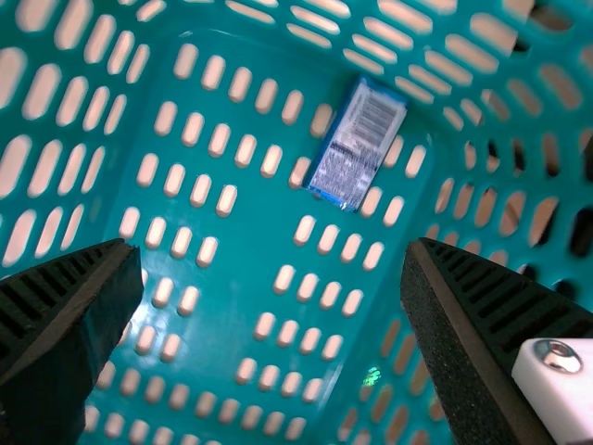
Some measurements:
Query: Could you tell me the width of the barcode at (375, 116)?
[a] 2.1 cm
[b] 4.4 cm
[c] 1.0 cm
[d] 9.5 cm
Result: [a]
